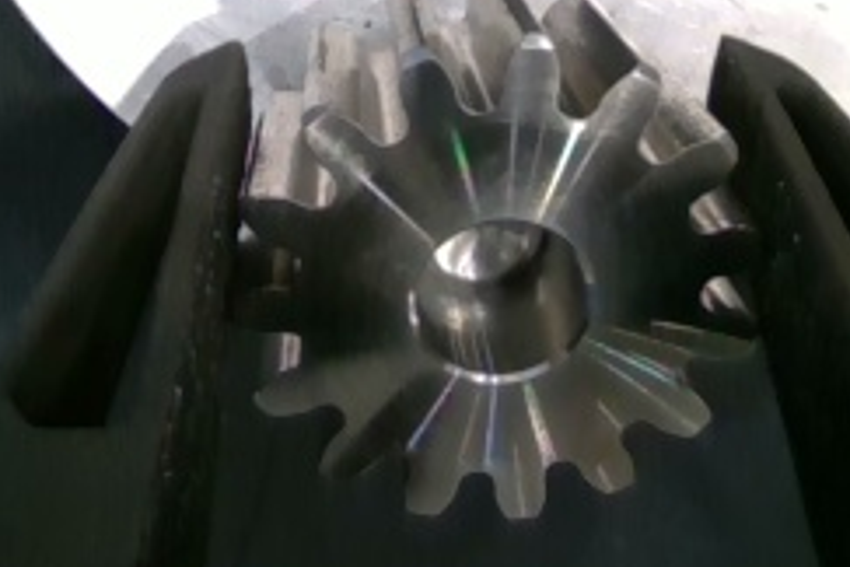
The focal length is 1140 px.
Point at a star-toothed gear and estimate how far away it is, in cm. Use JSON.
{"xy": [501, 229], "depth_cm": 10.7}
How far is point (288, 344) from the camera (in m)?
0.107
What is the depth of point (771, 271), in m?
0.104
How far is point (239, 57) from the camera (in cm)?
12.5
